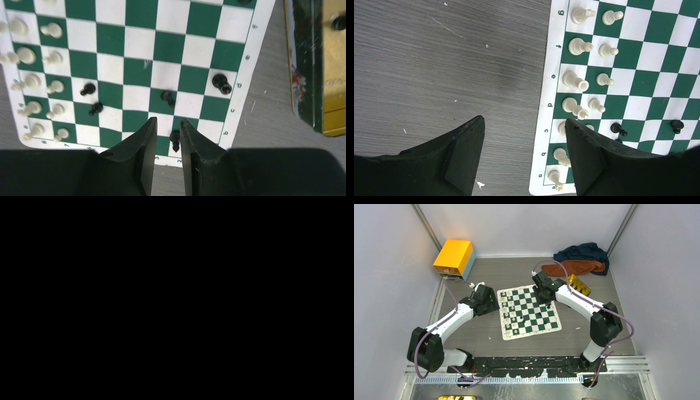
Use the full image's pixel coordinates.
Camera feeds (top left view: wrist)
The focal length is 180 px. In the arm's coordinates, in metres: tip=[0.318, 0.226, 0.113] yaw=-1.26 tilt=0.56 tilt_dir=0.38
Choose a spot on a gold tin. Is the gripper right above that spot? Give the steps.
Gold tin: pixel (334, 102)
Where the gripper would land: (171, 91)
Gap right in the picture ~ 0.219 m
Gap up in the picture ~ -0.012 m
Picture right, in the arm's axes = (cos(yaw), sin(yaw)) = (cos(-1.26), sin(-1.26)) = (0.306, -0.952)
Picture up, in the arm's axes = (-sin(yaw), cos(yaw)) = (0.952, 0.306)
Move = gap right * picture right + gap up * picture up = 0.219 * (0.306, -0.952) + (-0.012) * (0.952, 0.306) = (0.056, -0.212) m
New position = tip + move = (0.318, 0.226) + (0.056, -0.212) = (0.374, 0.014) m
Length of the move = sqrt(0.056**2 + (-0.212)**2) = 0.219 m
Lined up (within 0.02 m)? 0.219 >= 0.02, so no
